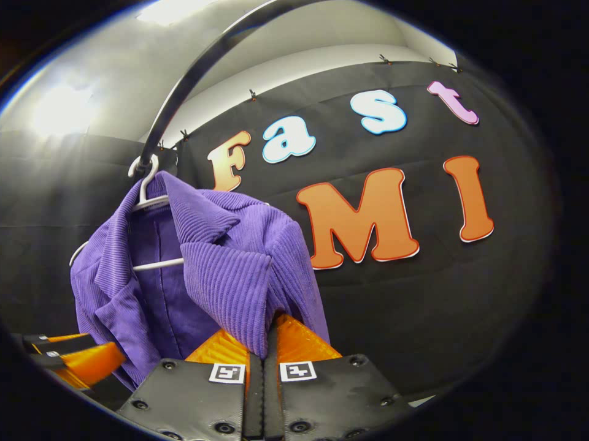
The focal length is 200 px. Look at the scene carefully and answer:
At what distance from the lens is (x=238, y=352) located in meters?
0.075

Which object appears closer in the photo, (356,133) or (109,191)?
(356,133)

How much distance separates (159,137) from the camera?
18.5 centimetres

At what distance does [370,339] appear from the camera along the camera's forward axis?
20.66 inches

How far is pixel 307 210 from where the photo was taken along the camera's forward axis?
70.6 centimetres

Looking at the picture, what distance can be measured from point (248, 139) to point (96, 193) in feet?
3.211

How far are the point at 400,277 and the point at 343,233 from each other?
250mm

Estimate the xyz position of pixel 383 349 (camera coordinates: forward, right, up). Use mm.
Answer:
(489, 335, -488)

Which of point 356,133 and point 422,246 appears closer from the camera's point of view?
point 422,246

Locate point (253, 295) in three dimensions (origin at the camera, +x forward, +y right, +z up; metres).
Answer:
(0.097, -0.021, -0.046)

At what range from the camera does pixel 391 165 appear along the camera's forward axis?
0.569m

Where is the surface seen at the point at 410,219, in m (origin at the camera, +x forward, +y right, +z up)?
(0.524, 0.355, 0.006)

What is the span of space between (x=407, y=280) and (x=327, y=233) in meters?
0.324

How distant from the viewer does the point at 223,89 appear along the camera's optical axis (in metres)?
1.506

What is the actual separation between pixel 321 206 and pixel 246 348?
0.624 metres

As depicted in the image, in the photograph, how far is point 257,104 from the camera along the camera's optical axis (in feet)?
3.050

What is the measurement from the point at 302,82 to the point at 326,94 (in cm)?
21.4

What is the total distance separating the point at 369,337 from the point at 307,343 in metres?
0.636

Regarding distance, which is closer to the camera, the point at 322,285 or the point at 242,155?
the point at 322,285

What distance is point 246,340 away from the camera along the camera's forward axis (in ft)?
0.267

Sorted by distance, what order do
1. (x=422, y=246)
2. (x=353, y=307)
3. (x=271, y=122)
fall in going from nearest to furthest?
(x=422, y=246) < (x=353, y=307) < (x=271, y=122)

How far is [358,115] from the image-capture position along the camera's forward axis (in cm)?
65.0

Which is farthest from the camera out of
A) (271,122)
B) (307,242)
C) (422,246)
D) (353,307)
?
(271,122)
